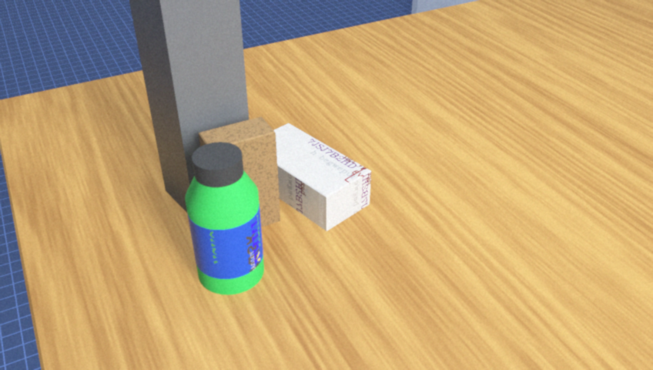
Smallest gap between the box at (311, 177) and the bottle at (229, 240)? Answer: ~0.053 m.
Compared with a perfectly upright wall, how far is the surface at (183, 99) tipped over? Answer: ~0°.
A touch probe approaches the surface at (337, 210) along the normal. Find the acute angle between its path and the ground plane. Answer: ~0°.
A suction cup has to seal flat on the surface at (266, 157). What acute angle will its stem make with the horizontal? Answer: ~0°.
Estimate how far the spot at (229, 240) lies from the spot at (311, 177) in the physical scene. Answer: ~0.100 m.
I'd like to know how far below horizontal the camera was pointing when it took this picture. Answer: ~37°.
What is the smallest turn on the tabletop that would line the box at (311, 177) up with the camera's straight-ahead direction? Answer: ~44°.
